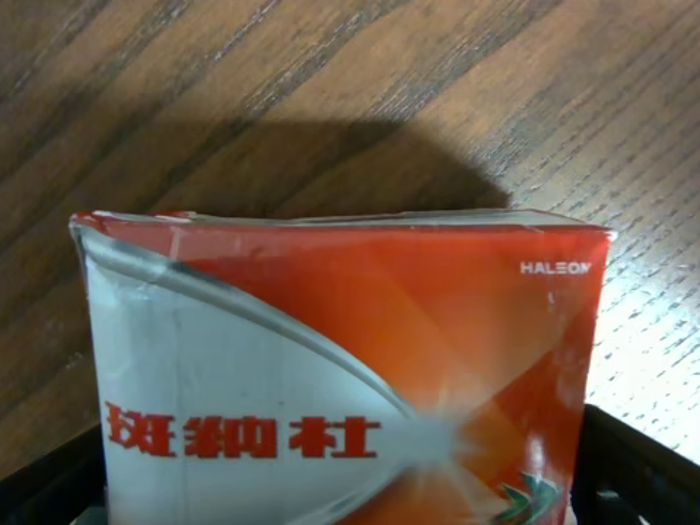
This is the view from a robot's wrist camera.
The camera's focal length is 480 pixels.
Point (598, 57) appears at a camera distance of 0.09 metres.
Point (547, 183) appears at a camera distance of 0.09 metres.
Point (54, 61) appears at a camera distance of 0.08 metres.
Point (244, 381) appears at a camera distance of 0.06 metres.
